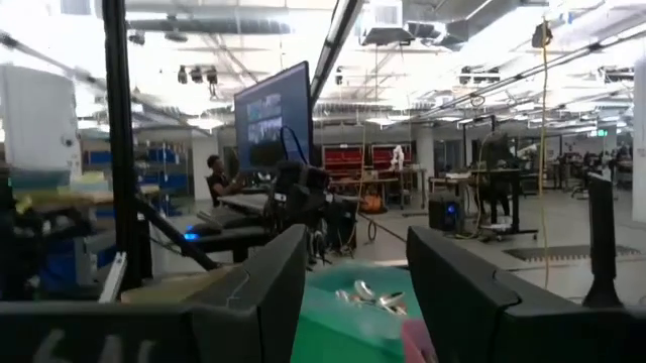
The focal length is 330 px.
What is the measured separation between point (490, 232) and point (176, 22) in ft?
14.756

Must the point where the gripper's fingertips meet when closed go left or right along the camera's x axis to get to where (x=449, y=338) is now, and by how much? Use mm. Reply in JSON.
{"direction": "right", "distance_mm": 20}

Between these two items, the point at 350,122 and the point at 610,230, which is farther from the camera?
the point at 350,122

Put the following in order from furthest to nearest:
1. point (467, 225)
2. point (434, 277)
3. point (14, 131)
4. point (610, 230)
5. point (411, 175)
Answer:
point (411, 175), point (467, 225), point (14, 131), point (610, 230), point (434, 277)

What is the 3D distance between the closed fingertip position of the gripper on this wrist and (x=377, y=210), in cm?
537.5

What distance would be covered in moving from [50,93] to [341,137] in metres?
3.724

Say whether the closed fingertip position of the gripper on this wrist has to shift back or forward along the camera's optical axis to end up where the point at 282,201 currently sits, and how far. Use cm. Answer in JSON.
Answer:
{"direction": "forward", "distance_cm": 49.9}

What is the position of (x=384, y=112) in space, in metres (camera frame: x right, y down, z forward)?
(0.926, -1.151, 5.296)

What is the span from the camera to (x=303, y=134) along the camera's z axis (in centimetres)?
120.7

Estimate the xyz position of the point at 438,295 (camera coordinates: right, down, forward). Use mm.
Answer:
(29, 30, 86)

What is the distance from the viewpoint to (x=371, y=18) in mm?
3649

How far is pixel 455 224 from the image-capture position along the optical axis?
4.667m

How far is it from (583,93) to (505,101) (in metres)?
1.273

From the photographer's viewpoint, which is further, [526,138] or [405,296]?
[526,138]

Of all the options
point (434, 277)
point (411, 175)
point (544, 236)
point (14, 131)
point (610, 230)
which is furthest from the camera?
point (411, 175)

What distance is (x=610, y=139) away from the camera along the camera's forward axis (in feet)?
16.777

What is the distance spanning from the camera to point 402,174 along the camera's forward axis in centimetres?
539.5

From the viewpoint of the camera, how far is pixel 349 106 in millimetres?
5253

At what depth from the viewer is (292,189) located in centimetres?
60.7

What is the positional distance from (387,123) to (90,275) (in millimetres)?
4404

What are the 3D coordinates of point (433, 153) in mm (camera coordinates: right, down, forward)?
(1765, -490, 5405)

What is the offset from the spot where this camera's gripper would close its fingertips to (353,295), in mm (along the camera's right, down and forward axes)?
(45, 215, 568)

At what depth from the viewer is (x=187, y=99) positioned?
15.902 ft

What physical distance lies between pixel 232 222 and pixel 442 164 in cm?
475.9

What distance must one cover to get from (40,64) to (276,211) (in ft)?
14.187

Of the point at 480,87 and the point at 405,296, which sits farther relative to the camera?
the point at 480,87

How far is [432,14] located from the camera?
383.6 cm
